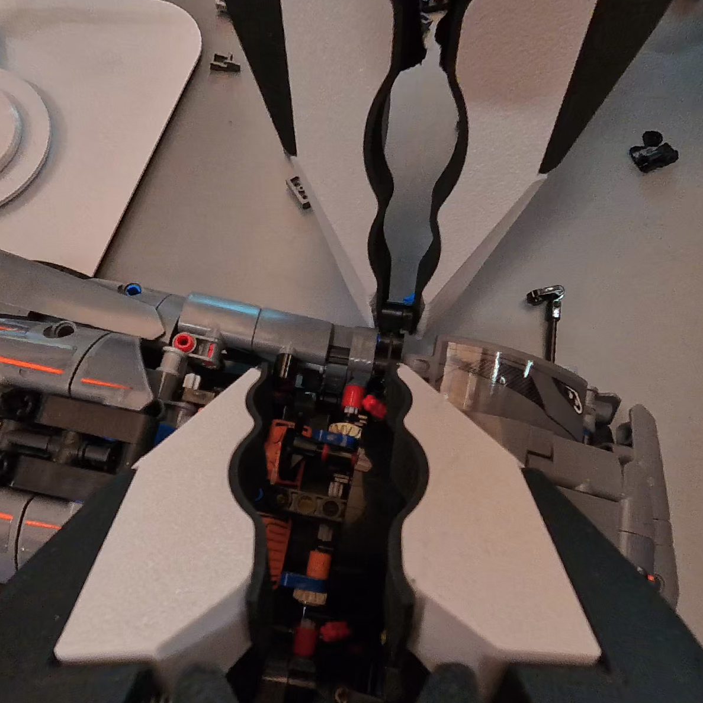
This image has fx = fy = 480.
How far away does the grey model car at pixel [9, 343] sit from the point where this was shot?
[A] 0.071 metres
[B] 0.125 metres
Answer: [B] 0.125 metres
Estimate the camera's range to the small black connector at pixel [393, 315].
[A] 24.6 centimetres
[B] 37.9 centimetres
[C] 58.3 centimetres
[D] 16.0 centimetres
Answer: [D] 16.0 centimetres
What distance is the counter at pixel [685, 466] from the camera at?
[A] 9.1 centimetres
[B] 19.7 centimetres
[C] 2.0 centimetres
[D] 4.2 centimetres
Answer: [B] 19.7 centimetres
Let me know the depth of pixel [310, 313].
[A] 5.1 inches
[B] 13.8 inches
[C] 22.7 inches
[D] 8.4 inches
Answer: [D] 8.4 inches
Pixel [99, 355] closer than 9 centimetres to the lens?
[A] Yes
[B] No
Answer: [B] No
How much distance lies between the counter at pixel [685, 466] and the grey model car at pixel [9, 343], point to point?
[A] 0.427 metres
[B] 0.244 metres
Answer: [B] 0.244 metres
